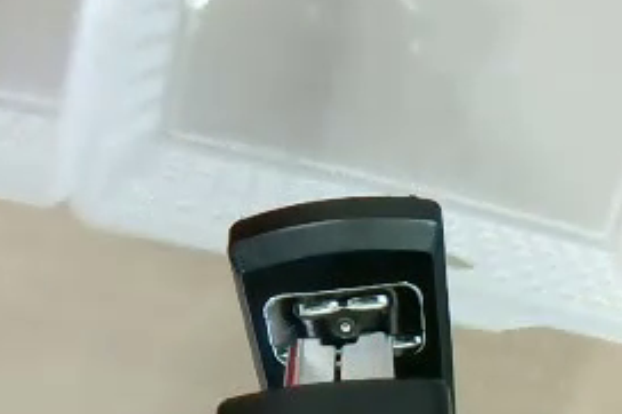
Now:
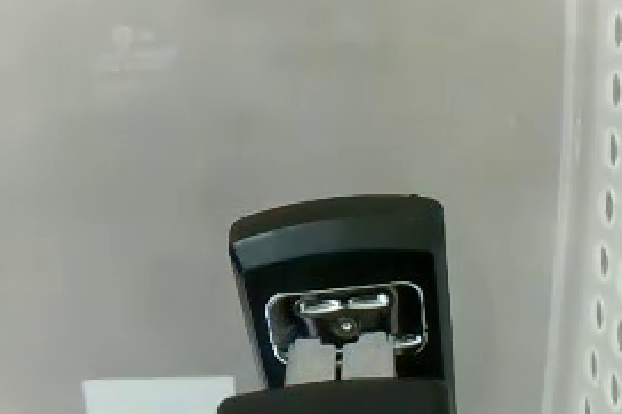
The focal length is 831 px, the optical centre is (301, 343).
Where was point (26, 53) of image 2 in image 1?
out of view
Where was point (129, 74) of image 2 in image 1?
out of view
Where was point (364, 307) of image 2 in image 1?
moved
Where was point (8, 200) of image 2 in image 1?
out of view
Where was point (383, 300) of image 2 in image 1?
moved
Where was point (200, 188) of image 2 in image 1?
out of view
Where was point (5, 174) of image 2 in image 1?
out of view
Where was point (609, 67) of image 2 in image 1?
out of view
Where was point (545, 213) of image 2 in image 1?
out of view
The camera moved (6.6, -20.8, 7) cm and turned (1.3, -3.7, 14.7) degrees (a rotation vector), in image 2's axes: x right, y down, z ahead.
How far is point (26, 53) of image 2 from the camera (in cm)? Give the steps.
In image 1: out of view, so can't triangulate
Depth ≈ 15.8 cm
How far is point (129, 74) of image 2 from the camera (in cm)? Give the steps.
In image 1: out of view, so can't triangulate
Depth ≈ 16.1 cm
